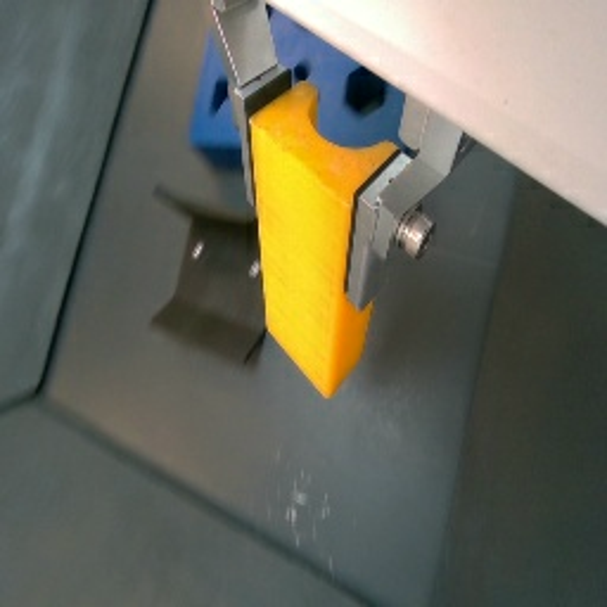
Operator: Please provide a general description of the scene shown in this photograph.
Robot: A two-fingered metal gripper holds a block with a curved notch in its top above the floor of a grey container. A blue object with holes and a dark, bent metal piece rest beneath it. A pale surface crosses the upper right of the view.
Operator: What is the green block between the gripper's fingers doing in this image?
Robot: The block between the fingers is yellow-orange rather than green, and it is being held by the gripper.
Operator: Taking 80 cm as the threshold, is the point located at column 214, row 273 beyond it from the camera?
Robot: Nope
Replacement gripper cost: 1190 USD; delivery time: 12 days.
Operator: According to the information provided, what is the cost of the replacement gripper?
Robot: 1190 USD
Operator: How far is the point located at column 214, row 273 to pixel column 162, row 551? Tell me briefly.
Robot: About 21.6 cm.
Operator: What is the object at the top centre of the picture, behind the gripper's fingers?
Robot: A blue block-like object with holes
